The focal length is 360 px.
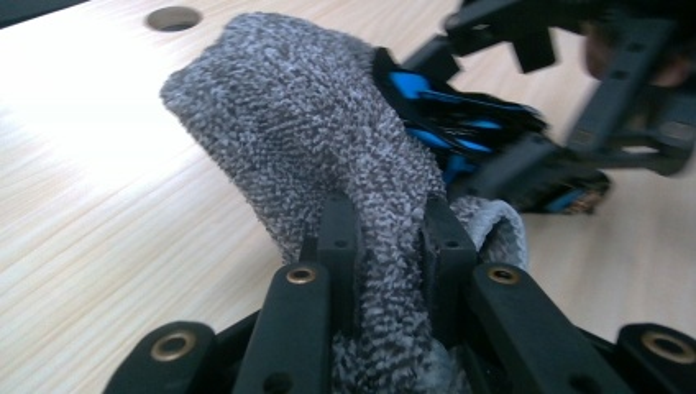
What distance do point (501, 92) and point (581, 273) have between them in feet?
0.54

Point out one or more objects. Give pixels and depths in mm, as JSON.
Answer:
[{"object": "sock", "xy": [320, 140], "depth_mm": 99}]

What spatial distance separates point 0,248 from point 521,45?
27.9 cm

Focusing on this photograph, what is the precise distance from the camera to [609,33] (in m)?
0.13

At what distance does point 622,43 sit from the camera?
11.8 centimetres

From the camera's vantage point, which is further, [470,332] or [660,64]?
[660,64]

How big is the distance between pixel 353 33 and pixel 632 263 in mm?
284

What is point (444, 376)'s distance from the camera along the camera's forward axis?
74 millimetres

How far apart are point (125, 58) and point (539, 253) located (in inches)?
13.31

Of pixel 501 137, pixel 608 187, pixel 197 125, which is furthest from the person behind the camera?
pixel 608 187

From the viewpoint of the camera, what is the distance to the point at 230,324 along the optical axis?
16.7 cm

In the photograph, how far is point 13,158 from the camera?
0.22 meters

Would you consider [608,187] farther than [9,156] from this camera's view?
No

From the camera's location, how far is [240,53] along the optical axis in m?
0.10

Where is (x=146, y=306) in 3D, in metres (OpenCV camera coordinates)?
(-0.096, 0.052, 0.169)

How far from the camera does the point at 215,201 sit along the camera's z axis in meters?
0.21

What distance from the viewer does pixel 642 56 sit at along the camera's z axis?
0.11 m

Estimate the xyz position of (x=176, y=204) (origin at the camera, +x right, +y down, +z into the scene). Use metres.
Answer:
(-0.100, 0.004, 0.206)
